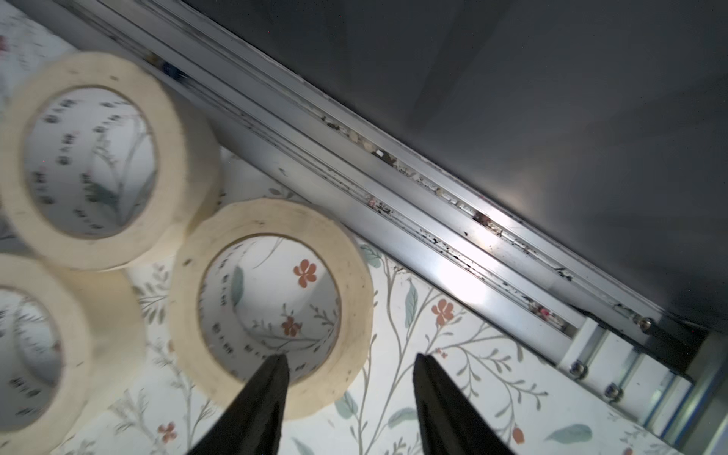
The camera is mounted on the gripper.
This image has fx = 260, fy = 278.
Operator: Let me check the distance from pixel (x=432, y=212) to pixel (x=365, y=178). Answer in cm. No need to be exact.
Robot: 6 centimeters or so.
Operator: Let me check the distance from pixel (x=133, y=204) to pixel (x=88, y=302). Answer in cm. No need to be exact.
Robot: 6 centimeters or so.
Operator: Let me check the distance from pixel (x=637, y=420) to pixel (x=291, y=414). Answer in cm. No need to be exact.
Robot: 25 centimeters or so.
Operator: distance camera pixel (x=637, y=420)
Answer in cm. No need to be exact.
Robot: It's about 19 centimeters away.
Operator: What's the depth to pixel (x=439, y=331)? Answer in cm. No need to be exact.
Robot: The depth is 17 centimeters.
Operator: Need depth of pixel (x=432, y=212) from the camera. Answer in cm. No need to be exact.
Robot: Pixel (x=432, y=212) sits about 22 centimeters away.
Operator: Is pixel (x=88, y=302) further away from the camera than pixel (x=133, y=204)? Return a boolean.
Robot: False
